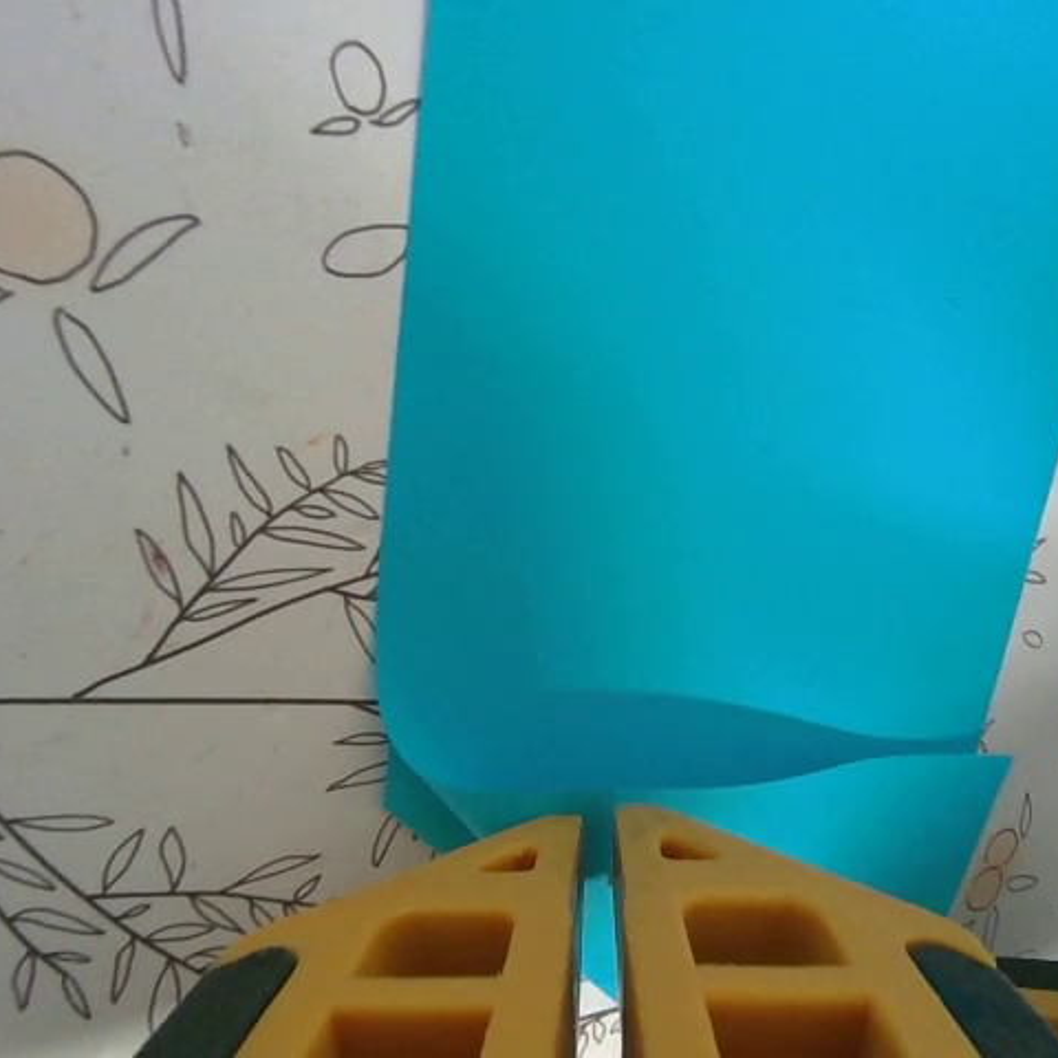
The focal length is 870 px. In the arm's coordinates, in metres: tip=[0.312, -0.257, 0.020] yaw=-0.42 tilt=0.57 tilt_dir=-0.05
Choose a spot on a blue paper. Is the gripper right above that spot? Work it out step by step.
Blue paper: at (754, 281)
Going straight down, the gripper lands at: (564, 819)
Error right in the picture ≈ 0.026 m
Error up in the picture ≈ 0.059 m
Picture right, in the arm's axes = (cos(yaw), sin(yaw)) = (cos(-0.42), sin(-0.42)) = (0.913, -0.408)
Picture up, in the arm's axes = (-sin(yaw), cos(yaw)) = (0.408, 0.913)
Move = error right × picture right + error up × picture up = 0.026 × (0.913, -0.408) + 0.059 × (0.408, 0.913) = (0.048, 0.043) m
Target = tip + move = (0.312, -0.257) + (0.048, 0.043) = (0.360, -0.214) m
Length of the move = √(0.048² + 0.043²) = 0.064 m
Lined up (within 0.02 m)? 0.064 ≥ 0.02, so no
